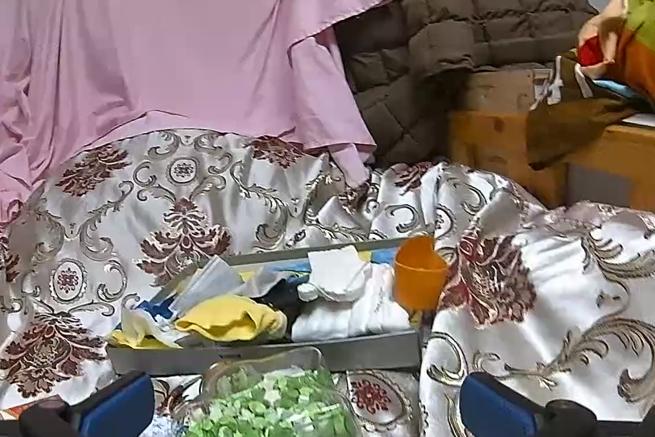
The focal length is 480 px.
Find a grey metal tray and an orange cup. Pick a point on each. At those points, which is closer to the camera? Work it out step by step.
Grey metal tray: at (186, 359), depth ≈ 47.8 cm
Orange cup: at (420, 273), depth ≈ 42.7 cm
Depths: 42.7 < 47.8
Closer to the camera: orange cup
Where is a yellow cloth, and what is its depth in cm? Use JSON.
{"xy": [231, 317], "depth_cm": 44.1}
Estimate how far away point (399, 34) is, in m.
0.863
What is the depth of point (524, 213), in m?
0.565
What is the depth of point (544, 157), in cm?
57.5
